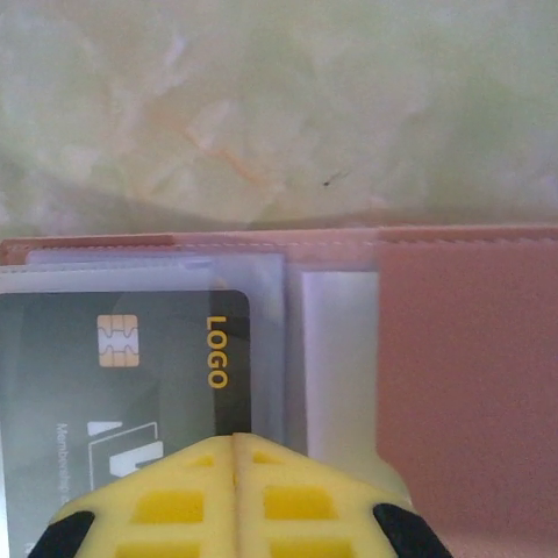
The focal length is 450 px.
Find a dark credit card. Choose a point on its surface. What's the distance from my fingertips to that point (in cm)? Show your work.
Where the fingertips would meet: pixel (232, 457), depth ≈ 9.3 cm
Dark credit card: pixel (116, 380), depth ≈ 9.6 cm
Ahead = object depth − fingertip depth = 9.6 − 9.3 = 0.3 cm
Right of the fingertips ≈ -2.5 cm
Down from the fingertips ≈ -1.5 cm
Straight-line distance = √(ahead² + right² + down²) = √(0.3² + (-2.5)² + (-1.5)²) = 2.9 cm
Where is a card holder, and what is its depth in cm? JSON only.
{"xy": [485, 406], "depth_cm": 7.9}
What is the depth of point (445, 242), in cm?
8.2
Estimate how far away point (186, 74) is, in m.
0.10
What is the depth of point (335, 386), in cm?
8.8
